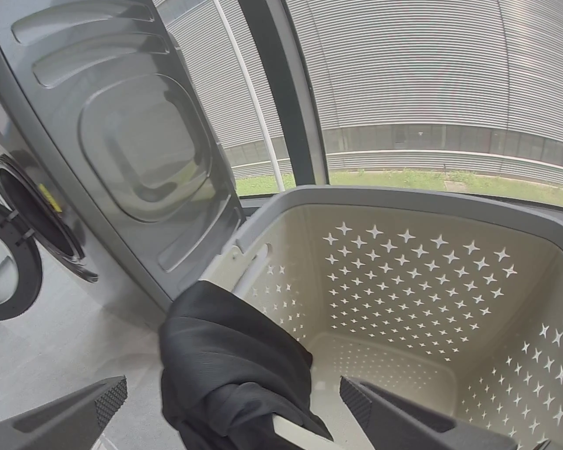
Operator: The spot at pixel (294, 417) closer than the spot at pixel (361, 221)?
Robot: yes
Operator: What's the range from the camera to the spot at pixel (223, 225)? No need to be exact. Spell it out.
Robot: five hundred sixty-eight millimetres
Operator: What's the 3D distance the spot at pixel (268, 442) to the spot at pixel (223, 225)? No need to be exact. Spell it out.
Robot: four hundred ninety-five millimetres
Operator: Is the spot at pixel (340, 83) at less than 990 millimetres from the camera?
Robot: yes
Operator: Say the depth of the spot at pixel (416, 347). No need to be exact. Spell it out.
Robot: three hundred seventy-eight millimetres
Operator: How far into the scene is the spot at pixel (268, 442), counting from the camera? No need to be exact. Spell it out.
Robot: one hundred twenty-four millimetres
